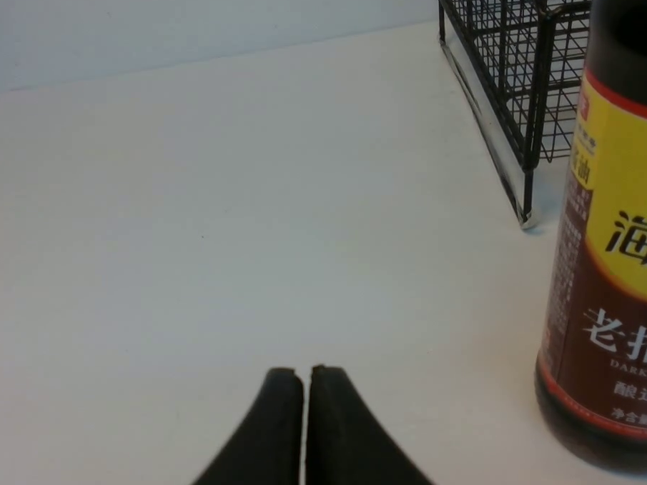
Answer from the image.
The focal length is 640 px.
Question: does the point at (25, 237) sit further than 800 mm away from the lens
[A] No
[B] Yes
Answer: [A] No

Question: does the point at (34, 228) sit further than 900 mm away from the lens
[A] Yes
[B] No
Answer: [B] No

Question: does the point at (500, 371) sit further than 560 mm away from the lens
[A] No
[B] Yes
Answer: [A] No

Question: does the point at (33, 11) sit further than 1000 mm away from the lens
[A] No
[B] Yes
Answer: [A] No

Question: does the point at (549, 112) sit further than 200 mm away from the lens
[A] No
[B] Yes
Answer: [B] Yes

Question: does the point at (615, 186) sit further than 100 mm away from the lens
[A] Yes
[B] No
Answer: [A] Yes

